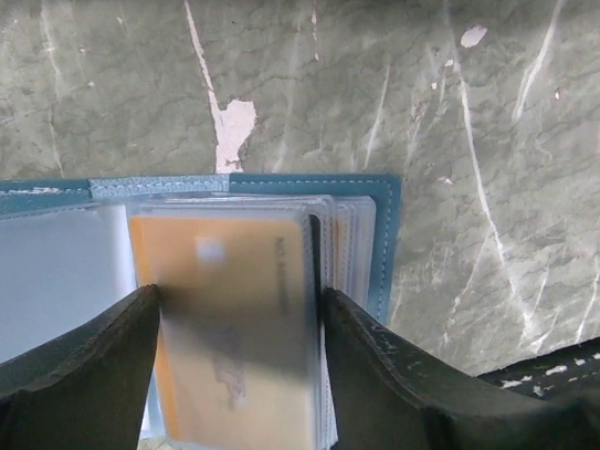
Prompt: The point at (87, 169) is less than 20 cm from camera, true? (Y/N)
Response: Y

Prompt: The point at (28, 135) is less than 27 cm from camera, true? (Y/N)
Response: Y

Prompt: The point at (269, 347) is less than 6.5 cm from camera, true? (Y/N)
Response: N

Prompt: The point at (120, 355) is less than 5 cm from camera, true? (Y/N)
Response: N

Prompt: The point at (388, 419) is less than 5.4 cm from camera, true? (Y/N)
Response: N

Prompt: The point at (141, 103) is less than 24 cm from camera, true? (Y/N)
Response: Y

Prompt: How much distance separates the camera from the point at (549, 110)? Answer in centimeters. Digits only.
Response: 17.1

